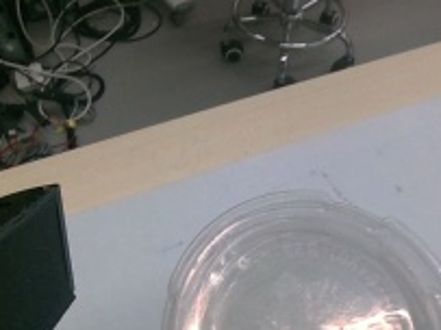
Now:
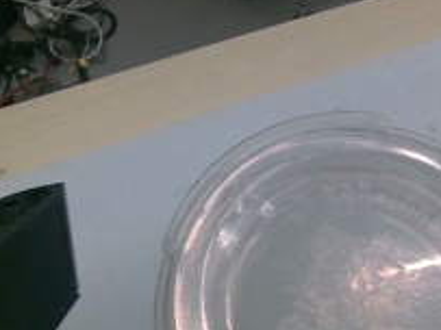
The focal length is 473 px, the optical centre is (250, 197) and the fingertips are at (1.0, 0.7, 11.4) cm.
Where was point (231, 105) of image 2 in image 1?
[215, 168]
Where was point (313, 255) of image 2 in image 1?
[277, 295]
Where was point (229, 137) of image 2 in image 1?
[213, 198]
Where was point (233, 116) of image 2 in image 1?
[217, 178]
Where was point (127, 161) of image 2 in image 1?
[118, 221]
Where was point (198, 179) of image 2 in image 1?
[191, 239]
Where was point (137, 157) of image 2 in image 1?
[128, 217]
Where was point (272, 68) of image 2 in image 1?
[253, 134]
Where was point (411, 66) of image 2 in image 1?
[379, 132]
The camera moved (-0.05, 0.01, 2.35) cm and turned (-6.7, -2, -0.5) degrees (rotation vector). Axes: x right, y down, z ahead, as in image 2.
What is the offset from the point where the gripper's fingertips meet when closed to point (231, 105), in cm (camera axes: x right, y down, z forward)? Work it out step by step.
Match in image 1: (215, 168)
Lens distortion: small
With the camera's turn undone = (215, 168) rotated by (6.7, 2, 0.5) degrees = (232, 112)
Disparity in y = 112 - 105 = 7 px, too small to triangulate
Depth ≈ 30.0 cm
Right of the camera = (x - centre x) · depth / focal length = (231 - 250) · 30.0 / 473 = -1.2 cm
Down from the camera = (y - centre y) · depth / focal length = (105 - 197) · 30.0 / 473 = -5.8 cm
Offset = (right, down, depth) - fingertips = (-1.2, -5.8, 30.0) - (1.0, 0.7, 11.4) = (-2.2, -6.5, 18.6) cm
Would the fingertips close on that exact spot? no
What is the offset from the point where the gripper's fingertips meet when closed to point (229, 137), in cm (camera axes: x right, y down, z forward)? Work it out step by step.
Match in image 1: (213, 198)
Lens distortion: small
With the camera's turn undone = (213, 198) rotated by (6.7, 2, 0.5) degrees = (230, 142)
Disparity in y = 142 - 137 = 5 px, too small to triangulate
Depth ≈ 28.8 cm
Right of the camera = (x - centre x) · depth / focal length = (229 - 250) · 28.8 / 473 = -1.3 cm
Down from the camera = (y - centre y) · depth / focal length = (137 - 197) · 28.8 / 473 = -3.7 cm
Offset = (right, down, depth) - fingertips = (-1.3, -3.7, 28.8) - (1.0, 0.7, 11.4) = (-2.3, -4.4, 17.4) cm
Would the fingertips close on that exact spot? no
